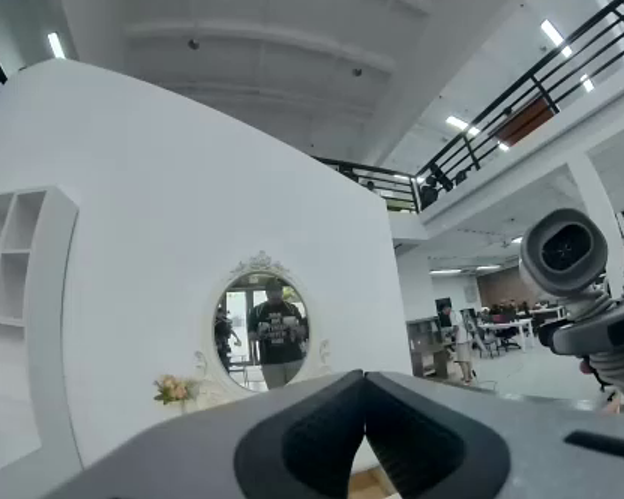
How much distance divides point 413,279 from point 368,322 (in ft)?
11.818

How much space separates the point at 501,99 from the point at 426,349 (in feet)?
14.587

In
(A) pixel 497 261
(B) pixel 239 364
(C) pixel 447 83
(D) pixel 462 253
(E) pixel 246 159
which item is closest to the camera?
(B) pixel 239 364

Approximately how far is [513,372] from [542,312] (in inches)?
119.51

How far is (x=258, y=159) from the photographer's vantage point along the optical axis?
132.1 cm

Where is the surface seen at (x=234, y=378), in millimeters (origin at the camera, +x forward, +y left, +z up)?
(942, 370, -576)

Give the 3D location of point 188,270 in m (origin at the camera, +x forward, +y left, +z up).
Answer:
(1.023, 0.578, -0.091)

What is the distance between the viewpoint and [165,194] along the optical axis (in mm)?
1109

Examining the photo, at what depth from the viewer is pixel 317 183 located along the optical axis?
4.492ft

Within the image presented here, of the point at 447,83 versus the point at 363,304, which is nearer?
the point at 363,304

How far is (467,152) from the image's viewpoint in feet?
9.612

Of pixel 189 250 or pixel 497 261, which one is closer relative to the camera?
pixel 189 250

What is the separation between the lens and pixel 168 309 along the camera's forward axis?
94.9 centimetres

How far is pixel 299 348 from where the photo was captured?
1.052 meters

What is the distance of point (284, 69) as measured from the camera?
381.9 centimetres

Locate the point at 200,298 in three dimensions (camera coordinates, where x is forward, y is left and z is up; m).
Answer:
(0.996, 0.512, -0.217)

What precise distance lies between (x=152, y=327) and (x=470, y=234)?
4.524 metres

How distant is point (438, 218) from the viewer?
3379 millimetres

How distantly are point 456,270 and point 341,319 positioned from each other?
5177 millimetres

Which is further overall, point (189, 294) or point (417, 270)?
point (417, 270)

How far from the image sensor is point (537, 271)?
11.9cm

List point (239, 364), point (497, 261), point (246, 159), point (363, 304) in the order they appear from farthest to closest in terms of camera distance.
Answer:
point (497, 261) → point (246, 159) → point (363, 304) → point (239, 364)

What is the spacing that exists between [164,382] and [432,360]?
14.693ft
